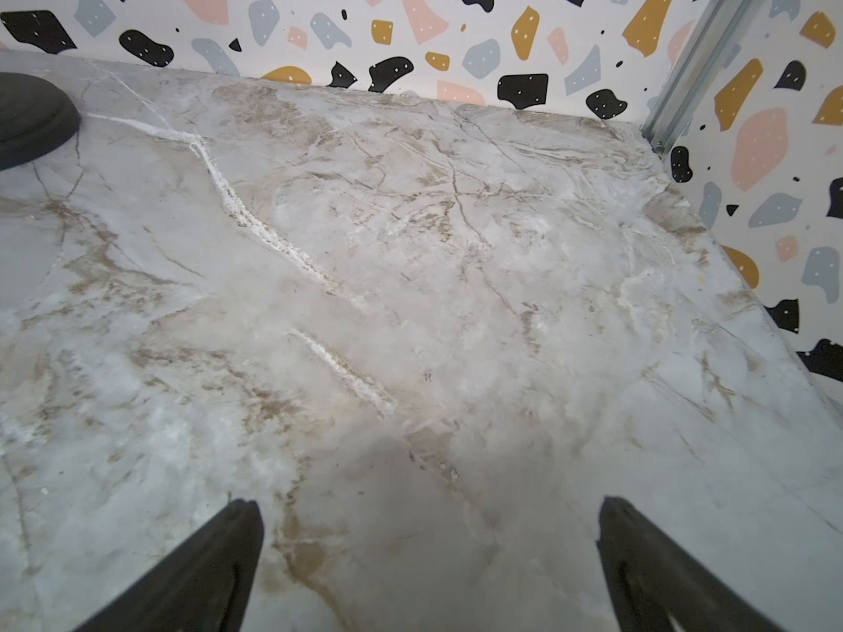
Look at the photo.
Horizontal and vertical move so the jaws point at the black round stand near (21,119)?
a) 0.282 m right and 0.090 m up
b) 0.282 m left and 0.090 m down
c) 0.282 m right and 0.090 m down
d) 0.282 m left and 0.090 m up
d
Along the direction of approach, how far does the black round stand lie ahead of the tips?
a) 0.207 m
b) 0.412 m
a
